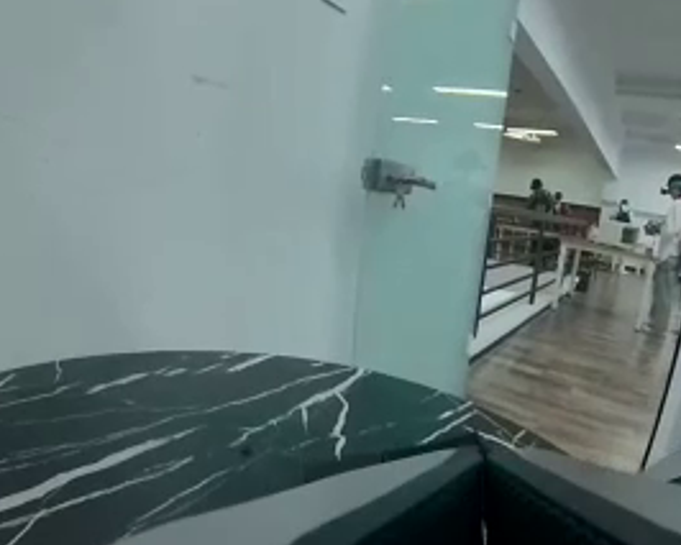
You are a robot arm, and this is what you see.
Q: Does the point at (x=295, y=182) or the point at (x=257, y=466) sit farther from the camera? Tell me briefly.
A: That's the point at (x=295, y=182).
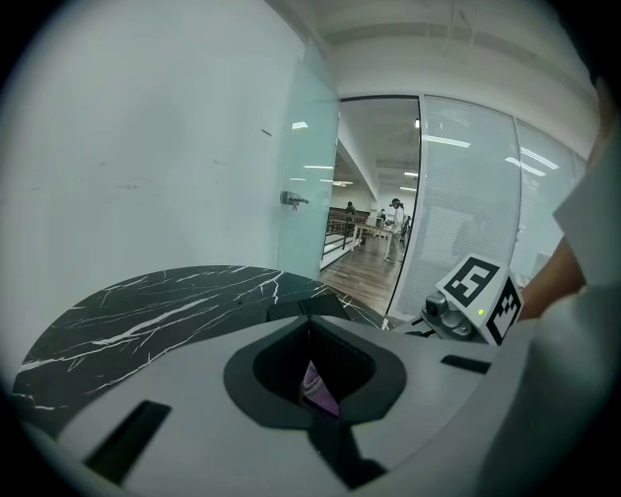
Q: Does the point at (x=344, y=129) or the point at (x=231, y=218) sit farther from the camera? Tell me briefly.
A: That's the point at (x=344, y=129).
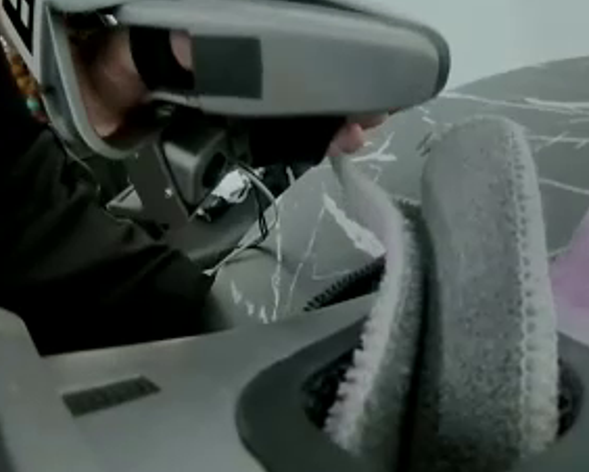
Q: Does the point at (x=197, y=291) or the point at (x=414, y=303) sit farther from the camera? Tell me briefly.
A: That's the point at (x=197, y=291).
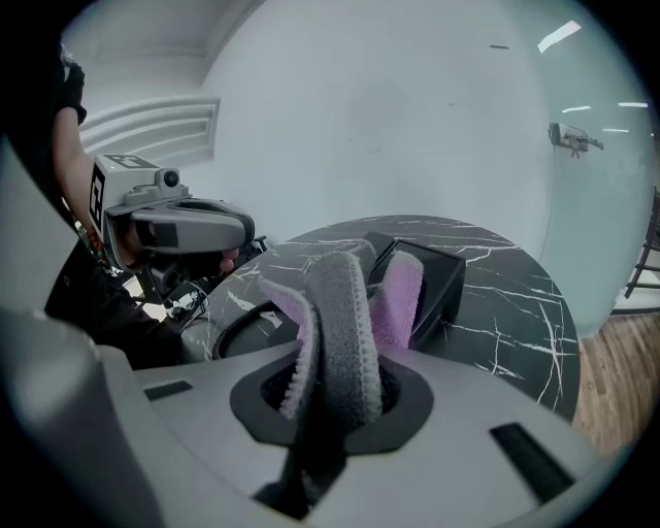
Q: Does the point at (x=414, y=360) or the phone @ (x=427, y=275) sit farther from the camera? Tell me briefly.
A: That's the phone @ (x=427, y=275).
